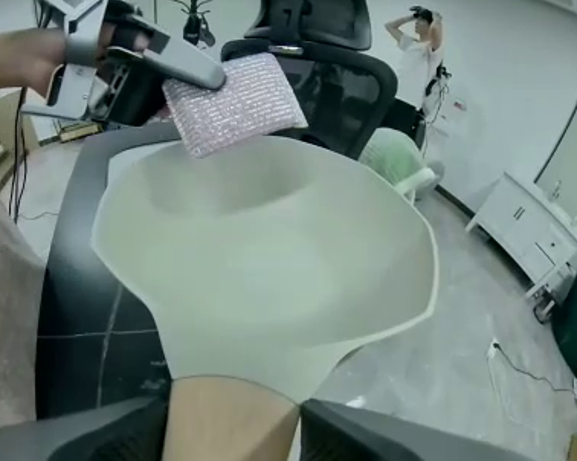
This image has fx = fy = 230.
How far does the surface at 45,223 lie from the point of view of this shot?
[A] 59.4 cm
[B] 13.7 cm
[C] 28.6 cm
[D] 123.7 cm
D
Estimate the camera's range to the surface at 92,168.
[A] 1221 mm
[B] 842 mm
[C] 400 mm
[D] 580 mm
C
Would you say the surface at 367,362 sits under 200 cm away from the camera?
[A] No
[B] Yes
B
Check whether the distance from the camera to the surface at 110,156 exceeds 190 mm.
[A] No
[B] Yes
B
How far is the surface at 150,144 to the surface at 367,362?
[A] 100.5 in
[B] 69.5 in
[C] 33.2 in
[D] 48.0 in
D
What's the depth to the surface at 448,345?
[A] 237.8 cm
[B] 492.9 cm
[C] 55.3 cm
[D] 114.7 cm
D
